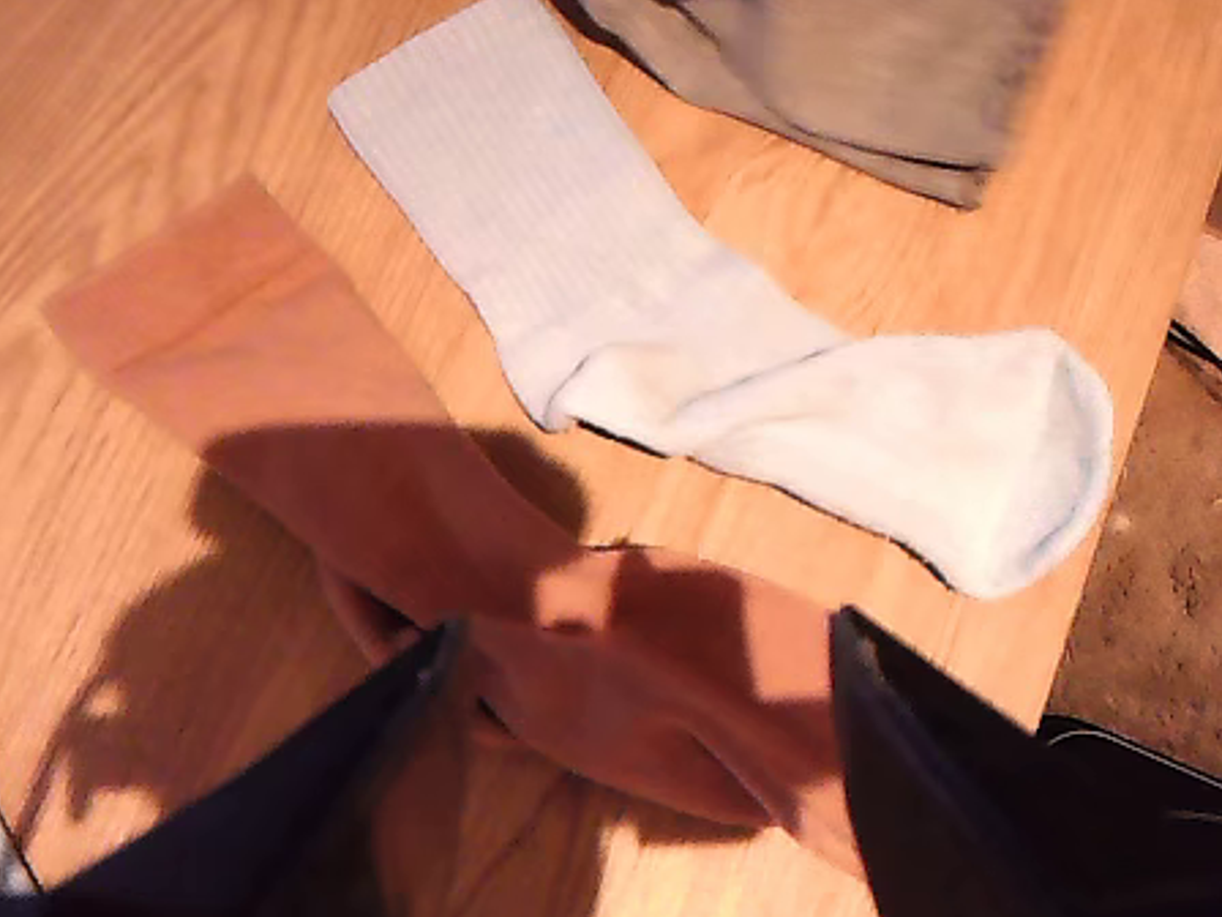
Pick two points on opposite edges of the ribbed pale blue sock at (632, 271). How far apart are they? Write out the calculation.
True size ≈ 23.5 cm
Edges: (342, 82), (1066, 555)
Size in pixels = √((1066 − 342)² + (555 − 82)²) = 865 px
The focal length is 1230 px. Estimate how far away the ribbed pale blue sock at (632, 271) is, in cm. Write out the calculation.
Depth = focal length × true size ÷ size in pixels = 1230 × 23.5 ÷ 865 = 33.4 cm
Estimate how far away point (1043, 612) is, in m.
0.313
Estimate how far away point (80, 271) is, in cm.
34.7
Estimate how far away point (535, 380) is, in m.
0.330
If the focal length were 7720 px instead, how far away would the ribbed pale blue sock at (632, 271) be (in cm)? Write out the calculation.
Depth = focal length × true size ÷ size in pixels = 7720 × 23.5 ÷ 865 = 209.7 cm
